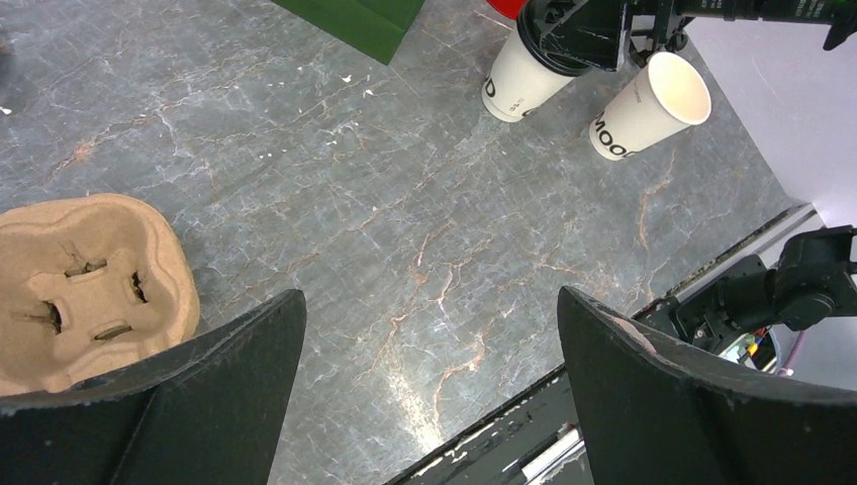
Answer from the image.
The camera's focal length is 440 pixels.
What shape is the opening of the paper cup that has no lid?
Round
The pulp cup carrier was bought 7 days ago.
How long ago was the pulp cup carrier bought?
7 days ago
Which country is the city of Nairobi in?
Nairobi is in Kenya.
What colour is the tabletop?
The tabletop is mostly grey with some lighter and brownish veins.
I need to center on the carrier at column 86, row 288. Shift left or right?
Left.
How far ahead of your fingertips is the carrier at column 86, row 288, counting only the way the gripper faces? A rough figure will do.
About 8 cm.
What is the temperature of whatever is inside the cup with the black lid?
I can't tell the temperature of its contents from a photo.
